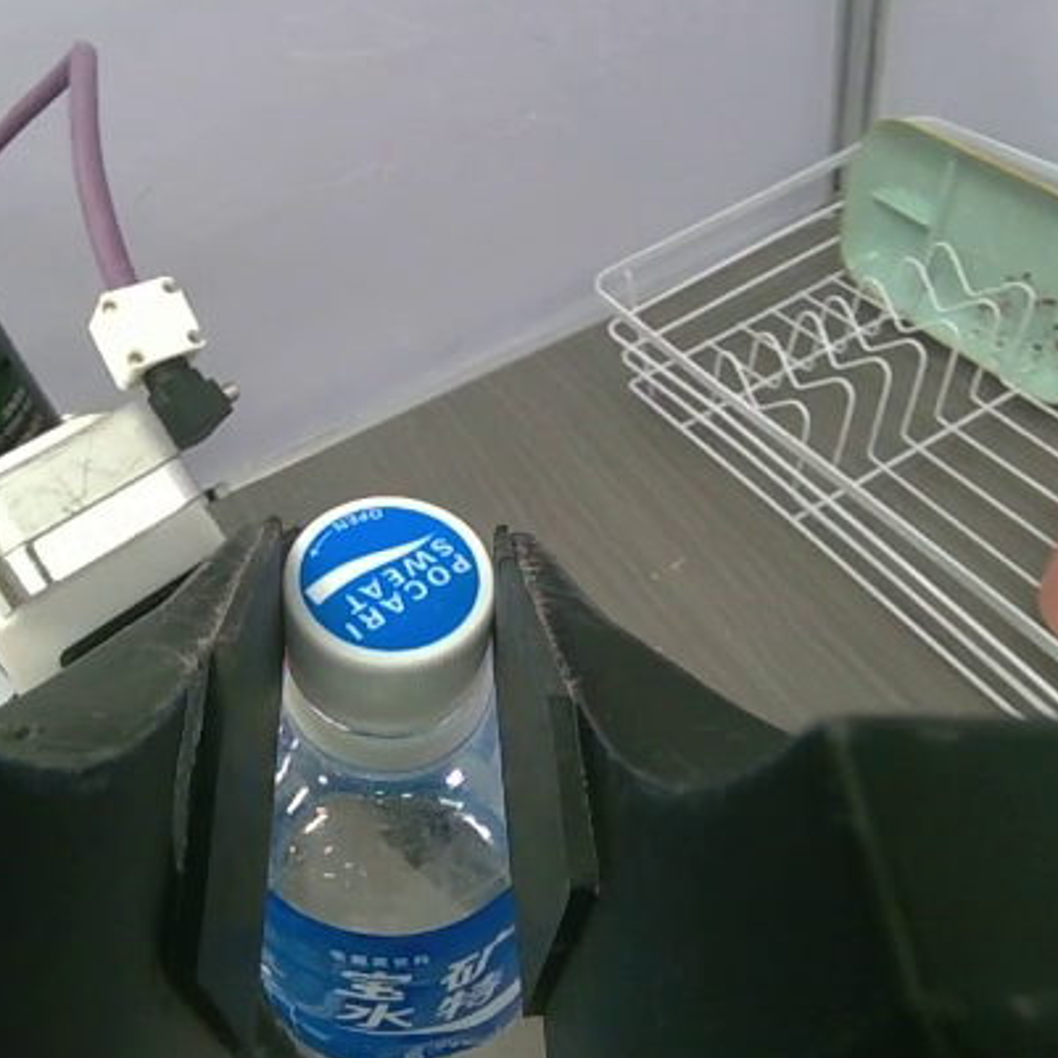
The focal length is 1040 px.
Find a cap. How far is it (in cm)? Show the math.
Position in the image: (389, 573)
Opposite edges: (389, 497), (389, 734)
Size in pixels = 734 - 497 = 237 px
Real size ≈ 3.2 cm
Distance = focal length × real size / size in pixels = 1040 × 3.2 / 237 = 14.0 cm
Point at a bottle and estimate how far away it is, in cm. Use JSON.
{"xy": [389, 935], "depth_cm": 16.9}
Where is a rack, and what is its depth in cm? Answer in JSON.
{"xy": [932, 481], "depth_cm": 65.2}
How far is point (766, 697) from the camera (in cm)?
58.3
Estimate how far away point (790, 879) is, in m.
0.045
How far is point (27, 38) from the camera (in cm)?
62.7
